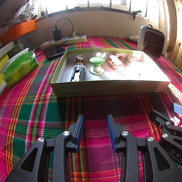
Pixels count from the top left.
Estimate the distance between the camera and the green knob at pixel (96, 61). Say it as you would aloud.
seven inches
As seen in the photo, which lies farther from the camera: pixel (132, 63) or the pink clip at pixel (116, 64)?
pixel (132, 63)
I need to know which of pixel (105, 95) and pixel (45, 86) is farther from the camera.
pixel (45, 86)
Now determine: pixel (119, 23) or pixel (98, 156), which is farther from the camera?
pixel (119, 23)
Estimate depth: pixel (95, 165). Say it as you would aloud.
three inches
